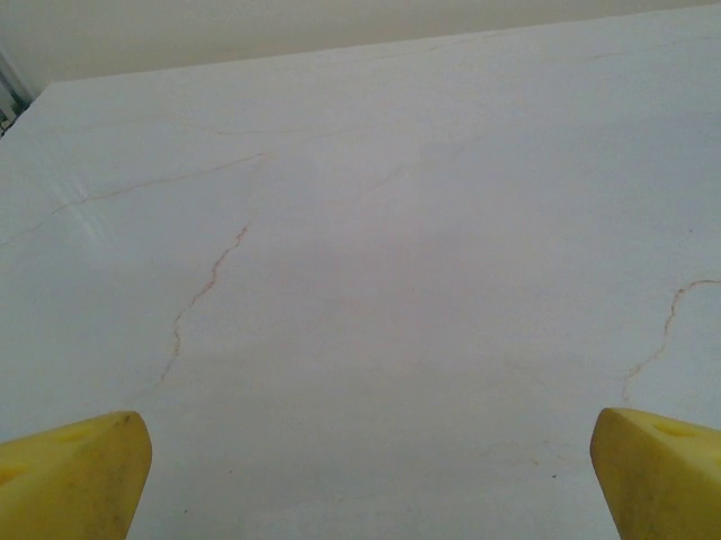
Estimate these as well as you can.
From where the picture was taken, the point at x=687, y=245 is about 20.7 centimetres away.
The range from the camera to the point at x=124, y=167 is 29.5 centimetres.
The camera's distance to the point at x=347, y=101 comes out to 32.4 centimetres.
From where the picture was taken, the point at x=581, y=210 is about 22.8 centimetres away.
The point at x=130, y=331 sits 20.5 centimetres from the camera.
The estimated depth of the point at x=229, y=190 from the camera is 26.8 centimetres.
The camera sees the point at x=623, y=242 at a depth of 21.2 centimetres.
In the real scene, the point at x=229, y=190 and the point at x=623, y=242 are separated by 21.7 centimetres, point to point.
